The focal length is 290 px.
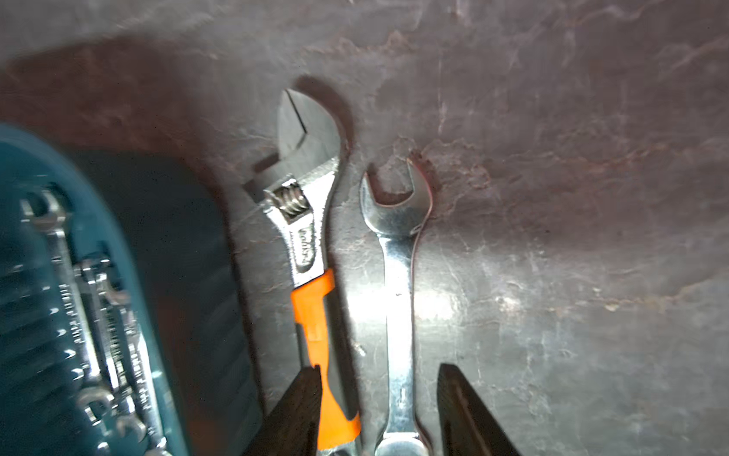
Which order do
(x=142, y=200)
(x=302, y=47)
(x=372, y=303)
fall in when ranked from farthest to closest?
(x=372, y=303)
(x=302, y=47)
(x=142, y=200)

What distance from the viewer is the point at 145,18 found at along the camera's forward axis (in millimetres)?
151

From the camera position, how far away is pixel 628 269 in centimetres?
12.8

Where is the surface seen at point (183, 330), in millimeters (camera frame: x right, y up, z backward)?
(-73, -39, -123)

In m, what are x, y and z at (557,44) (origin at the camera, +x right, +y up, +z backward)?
(0.080, 0.070, -0.115)

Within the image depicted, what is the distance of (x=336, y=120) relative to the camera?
0.433ft

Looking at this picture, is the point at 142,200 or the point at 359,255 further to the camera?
the point at 359,255

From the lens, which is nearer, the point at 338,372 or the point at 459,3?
the point at 459,3

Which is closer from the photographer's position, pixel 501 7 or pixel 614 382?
pixel 501 7

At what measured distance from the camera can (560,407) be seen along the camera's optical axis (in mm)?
150

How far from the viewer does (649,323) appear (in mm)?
131

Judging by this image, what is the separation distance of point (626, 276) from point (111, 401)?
319 millimetres

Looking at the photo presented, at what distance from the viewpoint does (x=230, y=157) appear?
158mm

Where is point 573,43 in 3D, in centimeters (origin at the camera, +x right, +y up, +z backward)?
(8.5, 7.0, -11.4)

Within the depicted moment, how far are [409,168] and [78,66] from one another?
0.19 metres

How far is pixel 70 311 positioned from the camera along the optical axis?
0.20 m

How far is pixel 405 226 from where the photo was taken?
0.460 feet

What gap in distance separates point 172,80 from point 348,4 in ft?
0.33

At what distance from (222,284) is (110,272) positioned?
0.308 ft

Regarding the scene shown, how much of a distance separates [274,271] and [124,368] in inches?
5.26

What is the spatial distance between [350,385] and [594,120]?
170 mm

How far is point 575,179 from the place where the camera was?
12.5 cm

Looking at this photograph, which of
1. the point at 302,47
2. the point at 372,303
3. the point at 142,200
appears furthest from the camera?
the point at 372,303
